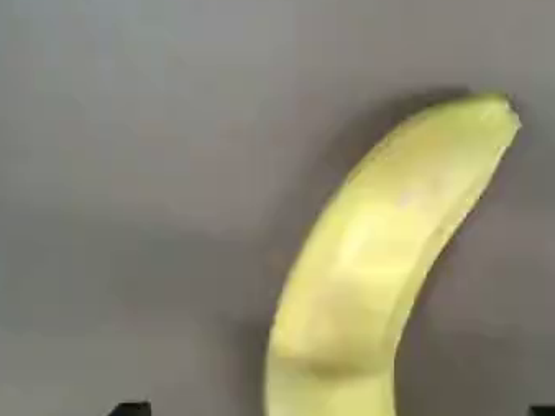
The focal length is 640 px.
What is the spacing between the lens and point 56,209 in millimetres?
217

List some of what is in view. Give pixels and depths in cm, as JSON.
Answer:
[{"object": "banana", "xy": [340, 364], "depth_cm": 19.2}]

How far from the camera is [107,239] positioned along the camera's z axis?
217mm

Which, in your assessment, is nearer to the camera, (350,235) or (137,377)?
(350,235)

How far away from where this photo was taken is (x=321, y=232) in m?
0.190

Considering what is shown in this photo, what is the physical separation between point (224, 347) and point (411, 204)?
0.276ft

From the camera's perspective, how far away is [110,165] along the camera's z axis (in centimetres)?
21.2

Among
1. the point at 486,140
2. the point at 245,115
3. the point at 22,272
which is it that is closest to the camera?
the point at 486,140

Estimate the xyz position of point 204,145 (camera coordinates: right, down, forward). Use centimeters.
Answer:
(-2.2, -2.0, 20.6)

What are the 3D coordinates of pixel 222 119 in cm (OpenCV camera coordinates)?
(-1.6, -2.8, 20.4)

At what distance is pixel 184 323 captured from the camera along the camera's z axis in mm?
220

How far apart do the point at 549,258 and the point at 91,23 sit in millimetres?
162

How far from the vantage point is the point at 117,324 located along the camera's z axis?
0.223 metres

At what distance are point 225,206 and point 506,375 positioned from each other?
0.111m

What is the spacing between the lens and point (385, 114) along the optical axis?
19.7 cm

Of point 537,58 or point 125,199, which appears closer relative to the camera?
point 537,58

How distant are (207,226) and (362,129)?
0.193 feet

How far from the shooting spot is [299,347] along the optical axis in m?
0.194
